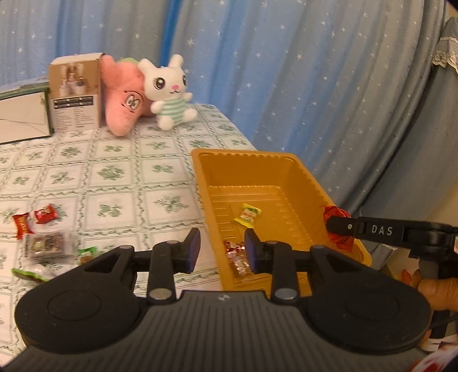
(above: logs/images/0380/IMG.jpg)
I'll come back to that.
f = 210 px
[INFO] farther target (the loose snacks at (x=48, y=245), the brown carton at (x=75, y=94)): the brown carton
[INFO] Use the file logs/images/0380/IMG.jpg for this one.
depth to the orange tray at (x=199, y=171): 315 mm
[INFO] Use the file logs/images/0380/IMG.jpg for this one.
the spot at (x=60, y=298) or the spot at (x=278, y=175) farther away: the spot at (x=278, y=175)
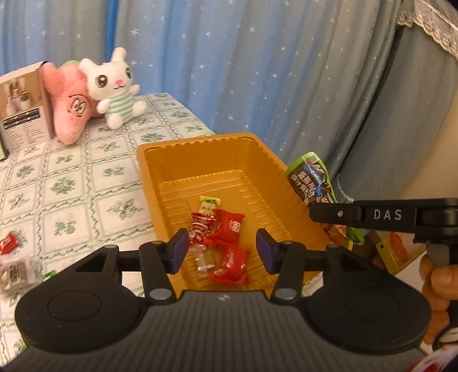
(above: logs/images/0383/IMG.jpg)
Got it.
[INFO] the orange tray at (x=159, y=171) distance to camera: 335 mm
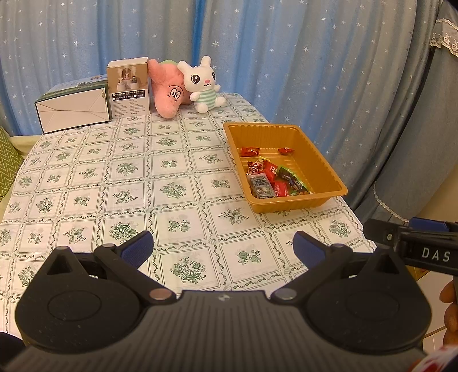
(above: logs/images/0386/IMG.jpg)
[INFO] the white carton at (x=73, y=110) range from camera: 536 mm
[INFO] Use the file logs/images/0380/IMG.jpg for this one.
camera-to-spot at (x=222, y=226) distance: 323 mm
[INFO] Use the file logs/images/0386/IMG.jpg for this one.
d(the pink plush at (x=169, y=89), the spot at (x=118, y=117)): 195 mm
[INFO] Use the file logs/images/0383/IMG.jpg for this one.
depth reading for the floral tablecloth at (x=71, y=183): 302 mm
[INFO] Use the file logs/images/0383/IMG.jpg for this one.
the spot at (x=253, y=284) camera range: 240 mm
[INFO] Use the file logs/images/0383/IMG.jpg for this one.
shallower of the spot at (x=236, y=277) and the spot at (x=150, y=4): the spot at (x=236, y=277)
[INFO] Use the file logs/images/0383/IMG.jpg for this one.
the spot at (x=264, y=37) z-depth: 640 mm
